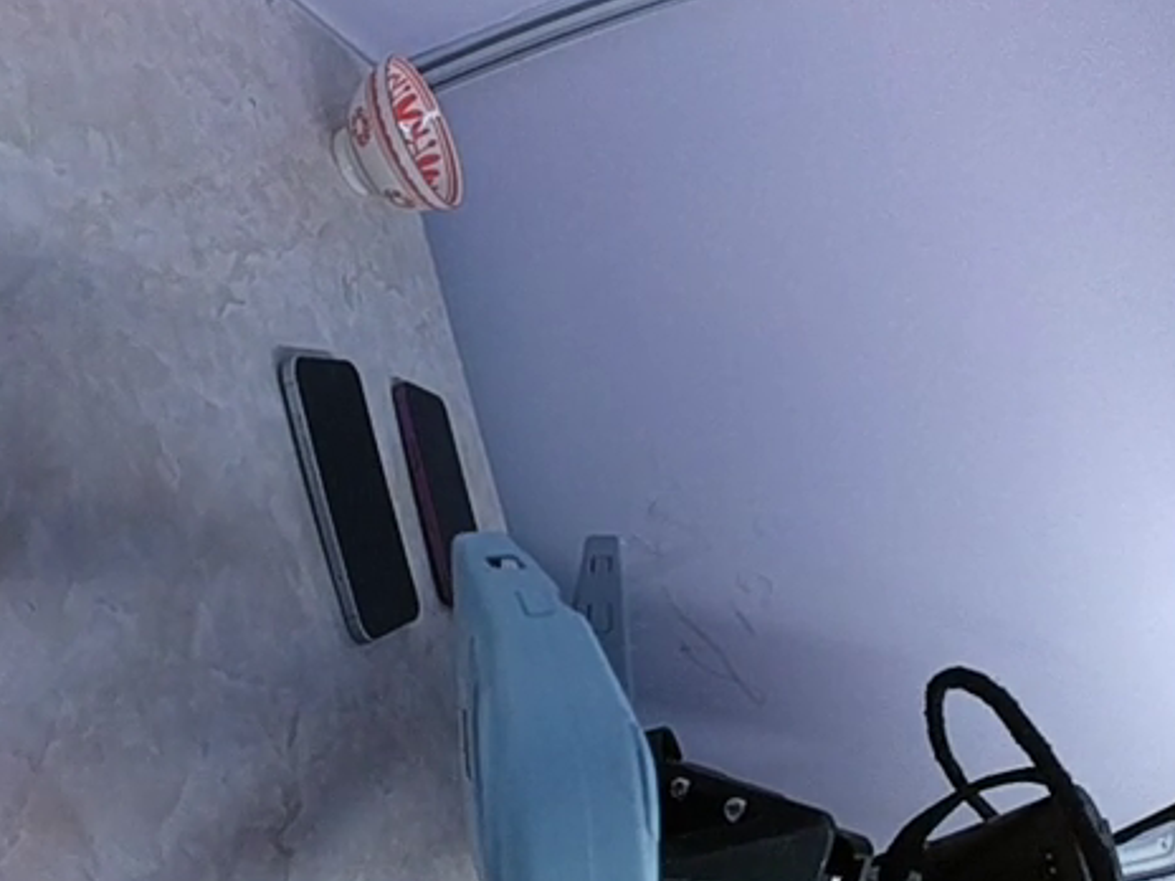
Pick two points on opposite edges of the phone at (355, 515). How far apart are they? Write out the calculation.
Real size ≈ 14.5 cm
Opposite edges: (313, 356), (386, 633)
Size in the image = sqrt((386 - 313)^2 + (633 - 356)^2) = 286 px
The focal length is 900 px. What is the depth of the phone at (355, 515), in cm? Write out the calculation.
Depth = focal length * real size / size in the image = 900 * 14.5 / 286 = 45.6 cm
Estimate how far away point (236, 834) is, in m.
0.298
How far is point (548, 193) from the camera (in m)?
0.754
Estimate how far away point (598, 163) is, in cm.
74.1
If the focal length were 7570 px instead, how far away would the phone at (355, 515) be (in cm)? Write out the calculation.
Depth = focal length * real size / size in the image = 7570 * 14.5 / 286 = 383.8 cm
